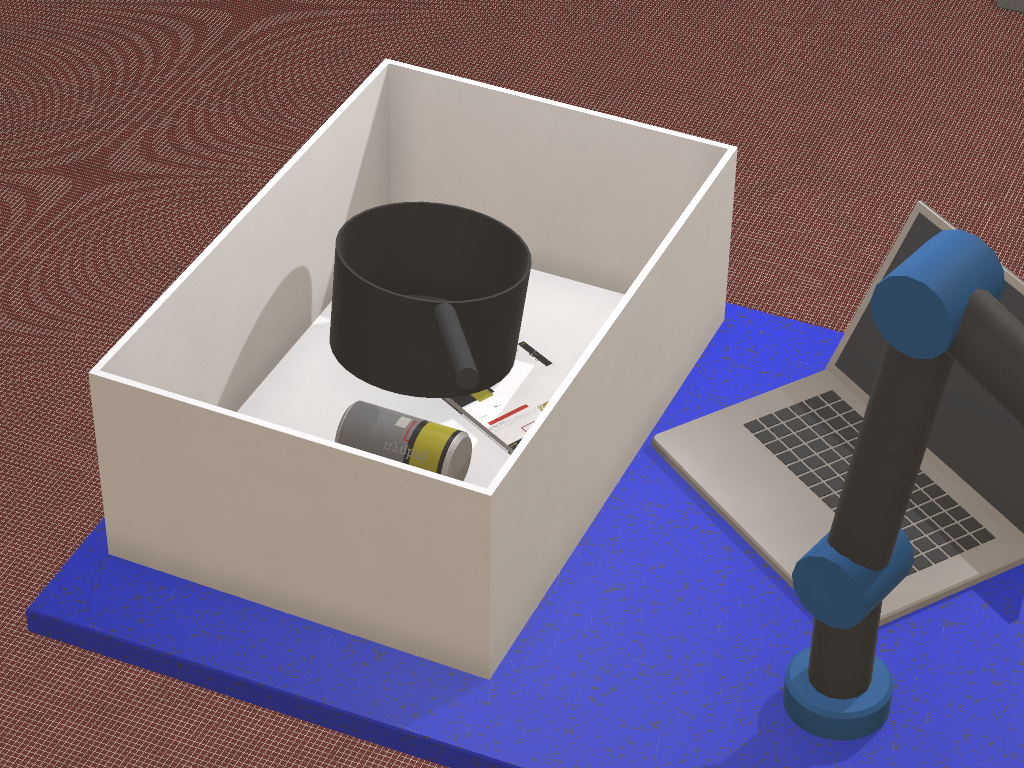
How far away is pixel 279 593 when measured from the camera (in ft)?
7.985

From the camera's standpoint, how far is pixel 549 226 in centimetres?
282.8

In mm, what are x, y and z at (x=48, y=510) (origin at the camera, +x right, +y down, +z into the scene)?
(-635, 173, 3597)

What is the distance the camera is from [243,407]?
267.8 centimetres

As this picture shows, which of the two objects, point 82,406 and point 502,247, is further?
point 82,406

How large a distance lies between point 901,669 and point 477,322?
547 mm

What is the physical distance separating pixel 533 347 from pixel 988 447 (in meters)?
0.497

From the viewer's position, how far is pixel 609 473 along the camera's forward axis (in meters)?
2.561

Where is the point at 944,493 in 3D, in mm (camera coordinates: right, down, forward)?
(423, 107, 2571)

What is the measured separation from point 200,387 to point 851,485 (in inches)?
28.26

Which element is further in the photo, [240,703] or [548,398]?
[240,703]

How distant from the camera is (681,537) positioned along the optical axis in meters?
2.535

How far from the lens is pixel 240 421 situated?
7.618ft

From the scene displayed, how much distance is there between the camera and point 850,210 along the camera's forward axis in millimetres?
4188

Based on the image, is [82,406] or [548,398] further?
[82,406]

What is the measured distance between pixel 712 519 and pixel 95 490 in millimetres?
1323

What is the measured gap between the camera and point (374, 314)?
260.6cm
